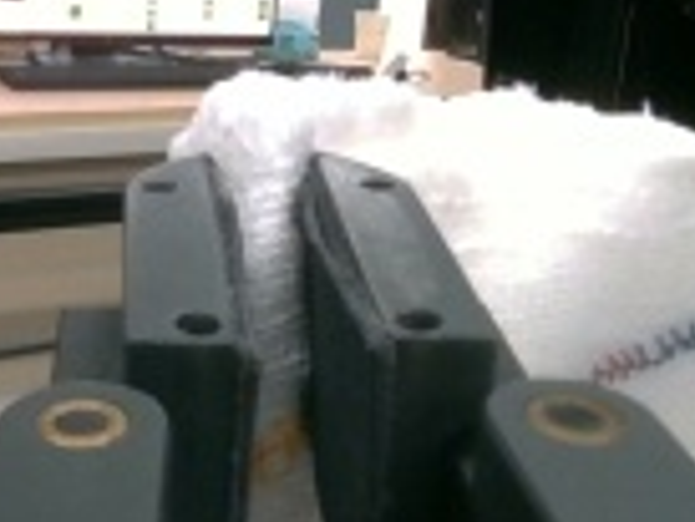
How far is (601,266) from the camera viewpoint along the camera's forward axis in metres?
0.136

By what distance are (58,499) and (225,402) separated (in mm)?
19

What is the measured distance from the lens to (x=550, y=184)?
0.135 m

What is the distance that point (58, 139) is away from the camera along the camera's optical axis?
4.654 feet

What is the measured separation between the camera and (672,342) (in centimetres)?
14.2

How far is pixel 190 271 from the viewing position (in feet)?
0.295

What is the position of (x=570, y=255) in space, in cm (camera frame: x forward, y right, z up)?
(13.3, 2.5, 0.1)

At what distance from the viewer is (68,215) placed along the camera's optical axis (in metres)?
1.123

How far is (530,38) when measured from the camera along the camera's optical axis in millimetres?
1535

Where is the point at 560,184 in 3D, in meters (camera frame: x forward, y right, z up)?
(0.136, 0.024, 0.009)

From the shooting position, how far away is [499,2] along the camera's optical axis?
150.6 centimetres

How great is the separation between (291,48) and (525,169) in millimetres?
1969

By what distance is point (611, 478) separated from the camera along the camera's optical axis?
0.069m

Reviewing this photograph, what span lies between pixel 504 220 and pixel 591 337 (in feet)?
0.058

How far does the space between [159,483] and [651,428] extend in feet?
0.104

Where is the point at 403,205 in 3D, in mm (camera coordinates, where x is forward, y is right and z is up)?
(102, 5, 5)
